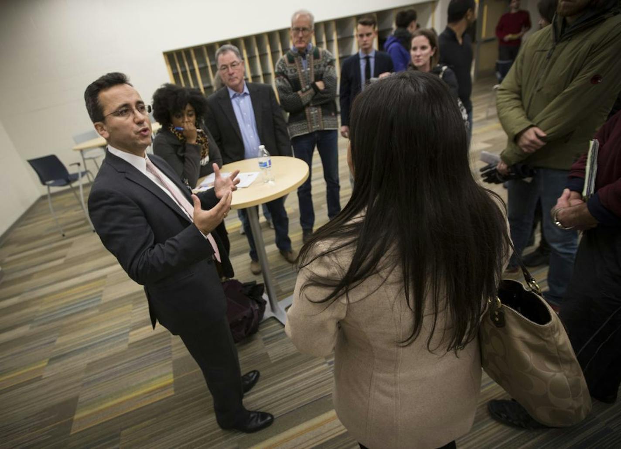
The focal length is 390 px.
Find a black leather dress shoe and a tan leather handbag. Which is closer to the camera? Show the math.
Black leather dress shoe: at (513, 414), depth ≈ 144.3 cm
Tan leather handbag: at (533, 354), depth ≈ 86.3 cm
Depths: 86.3 < 144.3
Answer: tan leather handbag
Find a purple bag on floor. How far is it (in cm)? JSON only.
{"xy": [243, 307], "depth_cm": 192.5}
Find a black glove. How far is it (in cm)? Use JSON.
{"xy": [512, 174], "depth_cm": 170.2}
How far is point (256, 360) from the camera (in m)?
1.879
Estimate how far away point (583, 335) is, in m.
1.306
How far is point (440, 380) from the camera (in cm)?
91.0
